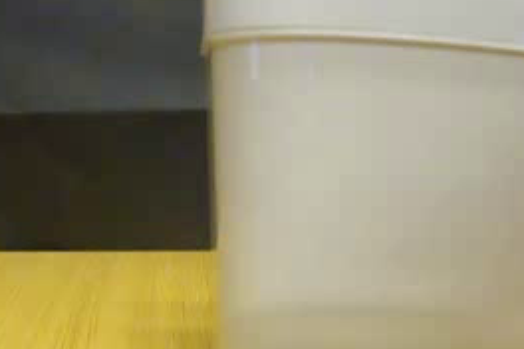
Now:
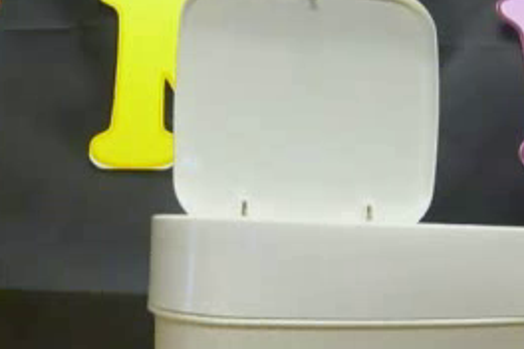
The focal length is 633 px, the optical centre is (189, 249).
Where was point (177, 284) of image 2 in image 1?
[238, 1]
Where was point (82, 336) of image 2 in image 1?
[119, 159]
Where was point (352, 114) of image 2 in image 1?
out of view
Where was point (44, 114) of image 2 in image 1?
out of view
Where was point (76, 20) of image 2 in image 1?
out of view
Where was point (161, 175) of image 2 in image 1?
[195, 2]
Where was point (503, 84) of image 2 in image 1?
out of view
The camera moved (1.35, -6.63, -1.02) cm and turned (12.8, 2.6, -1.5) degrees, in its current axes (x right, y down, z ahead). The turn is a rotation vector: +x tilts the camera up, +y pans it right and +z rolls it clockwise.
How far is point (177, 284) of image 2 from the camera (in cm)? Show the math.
Match in image 1: (238, 1)
Lens distortion: too large to triangulate
Depth by eye ≈ 23.9 cm
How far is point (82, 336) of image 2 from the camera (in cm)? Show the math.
Match in image 1: (119, 159)
Lens distortion: too large to triangulate
Depth by eye ≈ 73.0 cm
